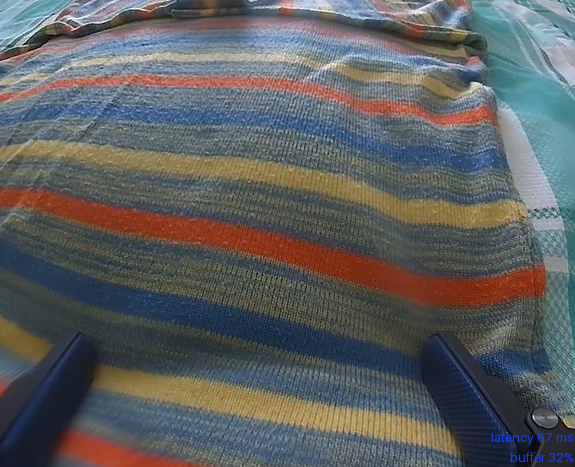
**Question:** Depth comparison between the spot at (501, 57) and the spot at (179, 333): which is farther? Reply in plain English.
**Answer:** Between the spot at (501, 57) and the spot at (179, 333), the object deeper in the scene is the spot at (501, 57).

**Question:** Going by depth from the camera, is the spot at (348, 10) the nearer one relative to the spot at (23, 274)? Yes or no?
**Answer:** no

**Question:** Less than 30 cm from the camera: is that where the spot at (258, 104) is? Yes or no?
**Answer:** yes

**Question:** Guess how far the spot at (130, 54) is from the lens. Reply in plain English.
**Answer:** The camera is separated from the spot at (130, 54) by 18.1 cm.

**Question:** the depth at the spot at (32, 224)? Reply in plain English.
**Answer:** Looking through the camera, the spot at (32, 224) is about 10.6 cm away.

